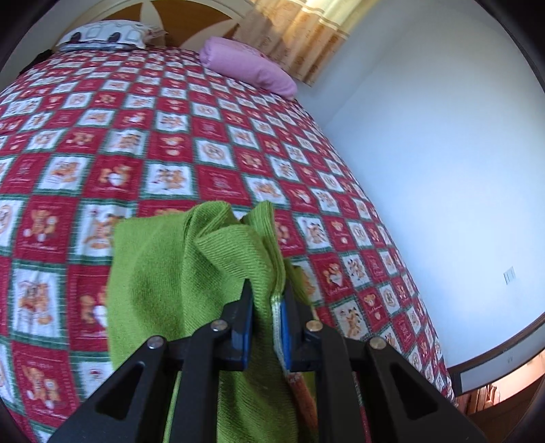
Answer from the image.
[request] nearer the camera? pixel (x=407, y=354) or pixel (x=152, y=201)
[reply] Pixel (x=152, y=201) is closer to the camera.
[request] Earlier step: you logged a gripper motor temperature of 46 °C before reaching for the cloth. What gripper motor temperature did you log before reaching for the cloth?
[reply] 46 °C
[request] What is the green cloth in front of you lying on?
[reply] The red patterned bedspread
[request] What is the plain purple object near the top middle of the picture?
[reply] It is a purple pillow.
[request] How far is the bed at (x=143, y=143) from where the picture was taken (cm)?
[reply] Its depth is about 31.5 centimeters.
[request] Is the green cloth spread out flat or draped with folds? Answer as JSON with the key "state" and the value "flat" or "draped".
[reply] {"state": "draped"}
